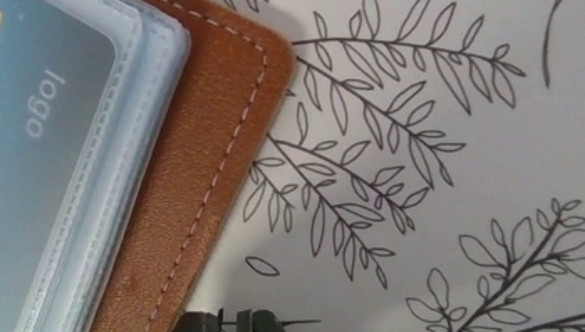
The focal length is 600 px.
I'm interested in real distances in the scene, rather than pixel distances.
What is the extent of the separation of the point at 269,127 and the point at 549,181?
3.9 cm

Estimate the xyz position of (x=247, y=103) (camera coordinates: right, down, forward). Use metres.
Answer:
(-0.007, -0.010, 0.090)

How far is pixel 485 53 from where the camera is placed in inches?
3.17

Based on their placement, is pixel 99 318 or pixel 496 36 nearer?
pixel 496 36

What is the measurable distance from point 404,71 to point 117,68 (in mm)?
42

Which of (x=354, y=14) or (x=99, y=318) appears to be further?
(x=99, y=318)

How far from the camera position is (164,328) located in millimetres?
101

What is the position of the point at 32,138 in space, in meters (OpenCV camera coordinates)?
(-0.043, -0.005, 0.094)

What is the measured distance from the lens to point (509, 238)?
0.275 ft

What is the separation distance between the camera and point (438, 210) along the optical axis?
8.6 cm

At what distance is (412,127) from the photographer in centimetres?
8.5

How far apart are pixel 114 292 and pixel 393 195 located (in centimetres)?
5.1

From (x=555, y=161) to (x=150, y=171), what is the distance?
0.059m

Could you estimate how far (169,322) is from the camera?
0.331ft

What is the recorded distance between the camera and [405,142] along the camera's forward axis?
0.086 metres

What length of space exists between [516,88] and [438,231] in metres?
0.022

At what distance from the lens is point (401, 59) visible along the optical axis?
8.4cm

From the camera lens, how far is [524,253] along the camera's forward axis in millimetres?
84

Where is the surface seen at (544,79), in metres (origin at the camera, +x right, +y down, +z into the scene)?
(0.032, -0.011, 0.079)

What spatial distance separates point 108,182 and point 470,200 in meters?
0.054
